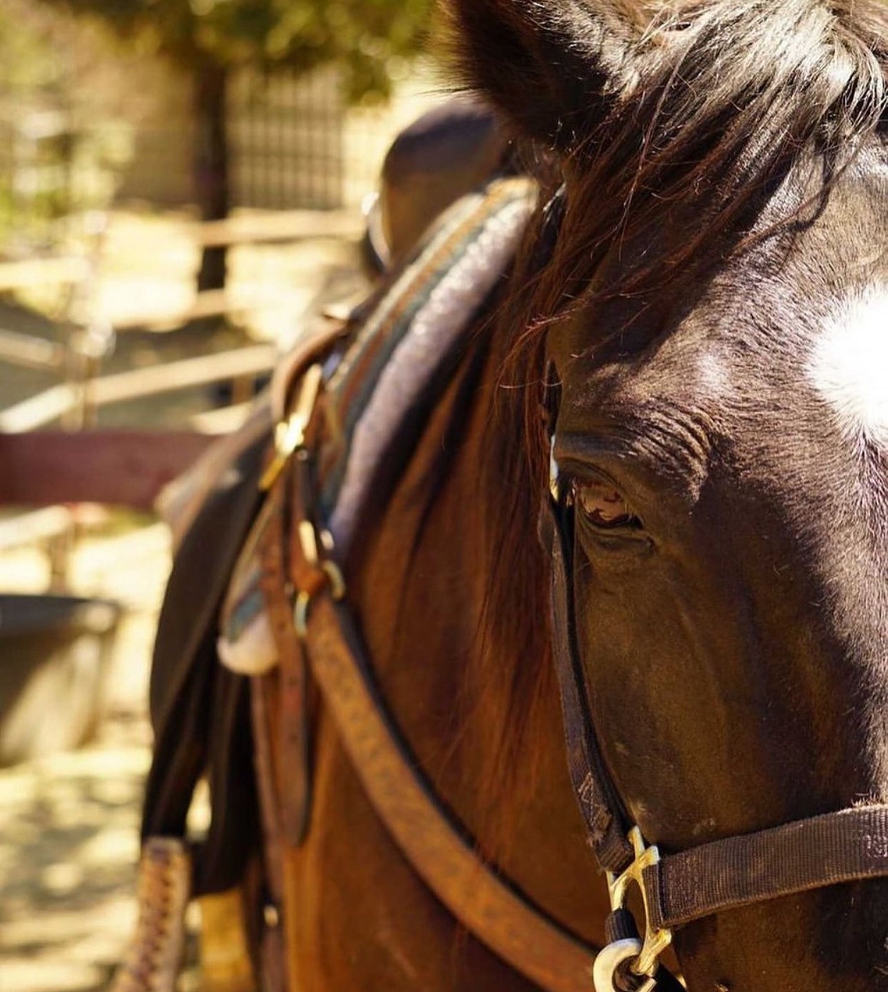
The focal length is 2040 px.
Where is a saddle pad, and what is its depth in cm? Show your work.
Pixel: (385, 384)
Edges: (222, 662), (512, 178)
Span in the image = sqrt((512 - 222)^2 + (662 - 178)^2) = 564 px
Actual span: about 46.0 cm
Depth = focal length * actual span / span in the image = 2040 * 46.0 / 564 = 166.4 cm
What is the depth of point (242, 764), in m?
1.871
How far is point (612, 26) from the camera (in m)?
1.338
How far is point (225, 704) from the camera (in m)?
1.849
